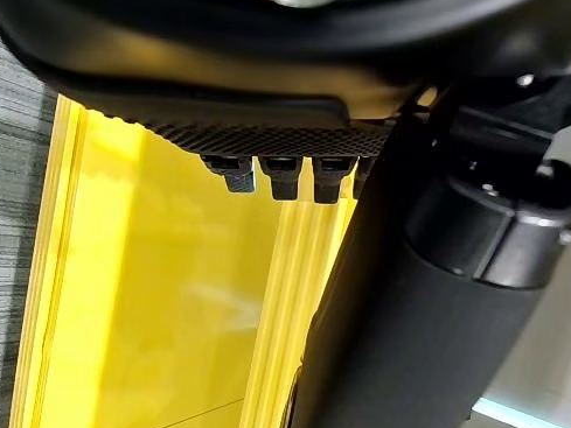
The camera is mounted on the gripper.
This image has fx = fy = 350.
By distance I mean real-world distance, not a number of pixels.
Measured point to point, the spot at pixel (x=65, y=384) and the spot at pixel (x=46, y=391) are 2.2 cm apart.
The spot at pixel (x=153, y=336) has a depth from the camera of 56.8 cm.
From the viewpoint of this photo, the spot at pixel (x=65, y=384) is 48.1 cm away.
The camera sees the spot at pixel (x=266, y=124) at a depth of 6.9 cm.
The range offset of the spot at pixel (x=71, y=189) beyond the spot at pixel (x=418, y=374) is 39.8 cm.
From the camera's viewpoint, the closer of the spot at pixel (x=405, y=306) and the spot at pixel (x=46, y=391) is the spot at pixel (x=405, y=306).
